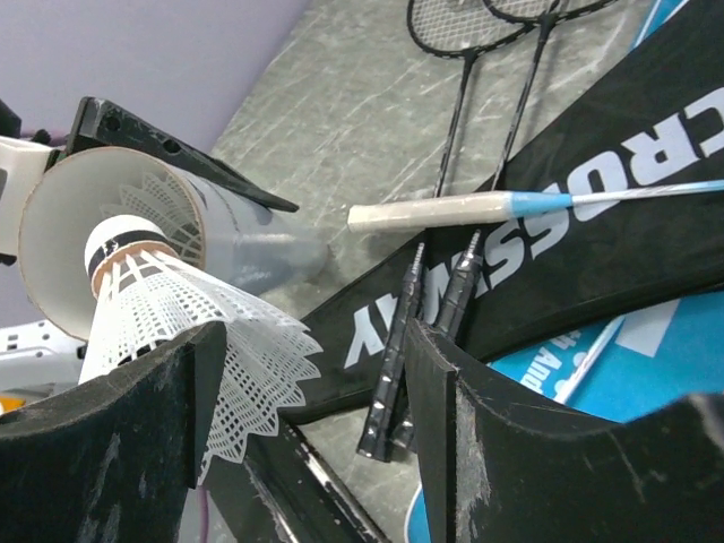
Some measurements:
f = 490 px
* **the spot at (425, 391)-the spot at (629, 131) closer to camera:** The spot at (425, 391).
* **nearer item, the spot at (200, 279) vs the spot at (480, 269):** The spot at (200, 279).
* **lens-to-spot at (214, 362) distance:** 13.3 centimeters.
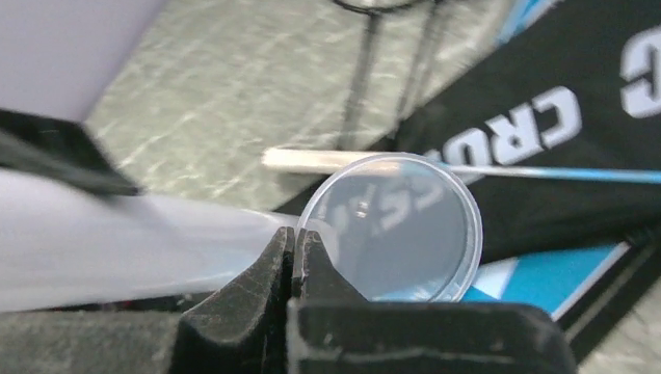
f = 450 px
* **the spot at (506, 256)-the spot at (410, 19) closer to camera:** The spot at (506, 256).
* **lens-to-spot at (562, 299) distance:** 39.4 centimeters.
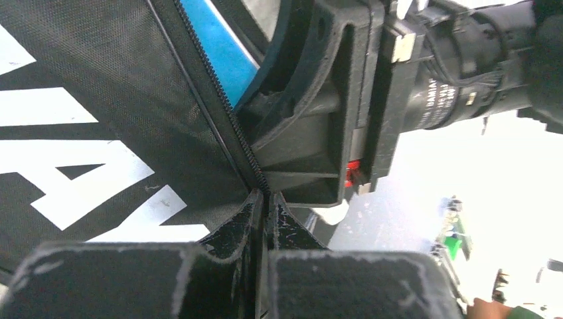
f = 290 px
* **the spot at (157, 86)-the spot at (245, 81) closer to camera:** The spot at (157, 86).
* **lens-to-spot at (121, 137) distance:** 16.9 centimeters.
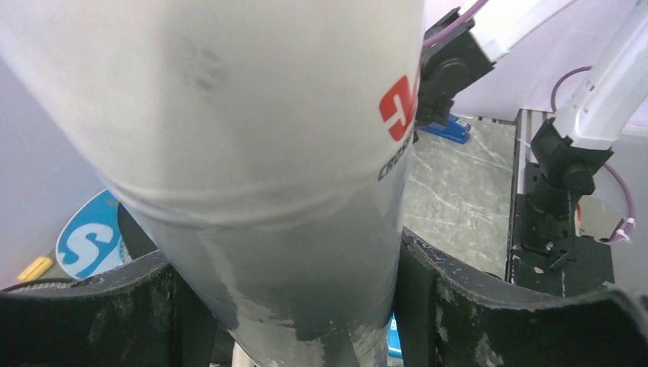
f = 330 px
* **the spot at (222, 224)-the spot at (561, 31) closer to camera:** The spot at (222, 224).
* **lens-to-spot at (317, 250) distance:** 7.0 centimeters.
